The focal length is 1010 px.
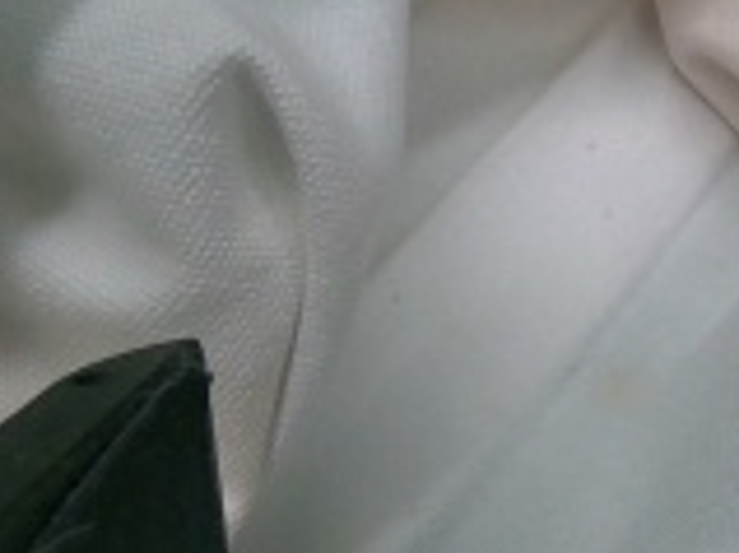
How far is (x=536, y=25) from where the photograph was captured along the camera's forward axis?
19.1 cm

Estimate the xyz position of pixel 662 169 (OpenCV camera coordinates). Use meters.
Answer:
(0.053, -0.020, 0.178)

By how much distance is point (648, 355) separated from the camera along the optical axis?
0.159 metres

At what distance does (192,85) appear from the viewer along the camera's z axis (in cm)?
10.1

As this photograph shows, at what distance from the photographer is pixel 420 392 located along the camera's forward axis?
6.10 inches

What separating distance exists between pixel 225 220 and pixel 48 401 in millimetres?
29

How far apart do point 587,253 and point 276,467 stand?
0.062 m

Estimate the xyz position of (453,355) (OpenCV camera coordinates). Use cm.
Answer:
(1.4, 1.2, 15.8)

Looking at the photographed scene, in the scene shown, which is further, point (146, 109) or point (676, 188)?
point (676, 188)

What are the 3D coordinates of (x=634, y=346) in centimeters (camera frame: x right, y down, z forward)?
(4.3, 1.1, 16.0)

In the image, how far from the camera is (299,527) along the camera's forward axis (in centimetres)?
14.4

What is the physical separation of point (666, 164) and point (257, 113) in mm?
98

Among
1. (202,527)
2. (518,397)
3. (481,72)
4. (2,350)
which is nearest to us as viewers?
(202,527)

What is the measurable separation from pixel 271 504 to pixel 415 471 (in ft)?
0.068

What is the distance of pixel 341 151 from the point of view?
4.20 inches

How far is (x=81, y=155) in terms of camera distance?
4.16 inches

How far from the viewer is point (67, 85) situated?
104 mm

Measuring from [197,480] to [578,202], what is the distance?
103 millimetres

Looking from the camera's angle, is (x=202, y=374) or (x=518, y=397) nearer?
(x=202, y=374)

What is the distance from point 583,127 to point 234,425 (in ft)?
0.337

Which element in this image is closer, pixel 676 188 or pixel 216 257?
pixel 216 257

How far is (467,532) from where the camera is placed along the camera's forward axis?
0.144m

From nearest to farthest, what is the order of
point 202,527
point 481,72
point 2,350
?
point 202,527 < point 2,350 < point 481,72
